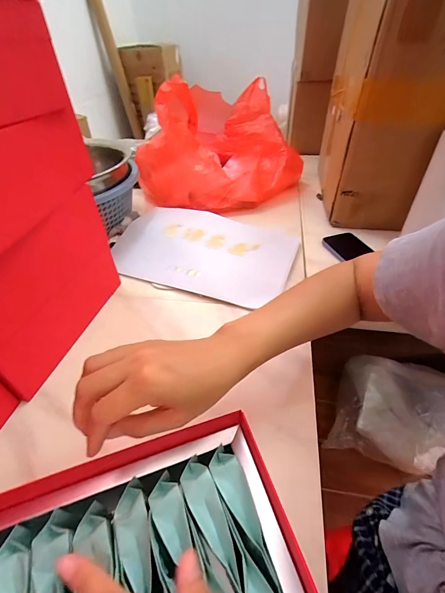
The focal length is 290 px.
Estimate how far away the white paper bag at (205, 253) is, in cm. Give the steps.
Edges: (123, 233), (288, 278)
True size ≈ 33.9 cm
Size in the image = √((288 - 123)² + (278 - 233)²) = 171 px
Distance from the camera = focal length × true size / size in the image = 290 × 33.9 / 171 = 57.5 cm
